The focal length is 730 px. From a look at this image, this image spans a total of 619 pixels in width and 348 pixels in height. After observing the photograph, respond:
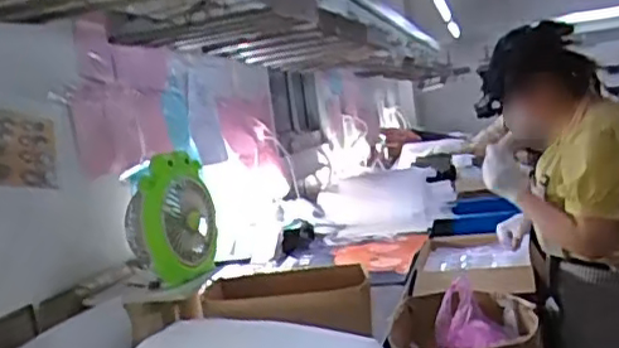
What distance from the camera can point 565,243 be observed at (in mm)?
2081

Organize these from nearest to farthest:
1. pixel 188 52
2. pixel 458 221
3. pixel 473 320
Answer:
pixel 473 320 → pixel 188 52 → pixel 458 221

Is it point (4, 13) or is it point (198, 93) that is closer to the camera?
point (4, 13)

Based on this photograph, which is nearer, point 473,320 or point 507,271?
point 473,320

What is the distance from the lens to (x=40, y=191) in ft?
5.09

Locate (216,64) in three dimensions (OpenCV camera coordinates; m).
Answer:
(-0.333, -0.389, 2.605)

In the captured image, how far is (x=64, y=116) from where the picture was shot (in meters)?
1.68

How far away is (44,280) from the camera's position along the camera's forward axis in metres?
1.47

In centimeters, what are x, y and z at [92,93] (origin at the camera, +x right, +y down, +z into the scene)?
(-54.8, -20.2, 184.4)

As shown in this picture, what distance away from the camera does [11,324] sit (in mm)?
1395

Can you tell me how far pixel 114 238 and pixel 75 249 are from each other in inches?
4.97

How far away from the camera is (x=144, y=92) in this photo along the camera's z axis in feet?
6.88

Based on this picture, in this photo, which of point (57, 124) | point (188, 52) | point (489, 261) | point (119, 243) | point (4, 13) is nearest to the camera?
point (4, 13)

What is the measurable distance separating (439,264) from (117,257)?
90.6 centimetres

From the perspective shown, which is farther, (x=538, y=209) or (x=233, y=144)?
(x=233, y=144)

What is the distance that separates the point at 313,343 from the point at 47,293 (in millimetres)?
641

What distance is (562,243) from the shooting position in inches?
81.49

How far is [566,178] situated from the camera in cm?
174.9

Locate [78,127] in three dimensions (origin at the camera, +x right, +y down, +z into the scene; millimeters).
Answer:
(-544, -108, 1720)

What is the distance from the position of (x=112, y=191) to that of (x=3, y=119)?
415 millimetres

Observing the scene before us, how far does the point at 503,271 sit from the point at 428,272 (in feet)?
0.77

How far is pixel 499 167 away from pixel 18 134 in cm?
121.6

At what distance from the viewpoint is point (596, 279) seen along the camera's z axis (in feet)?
6.00
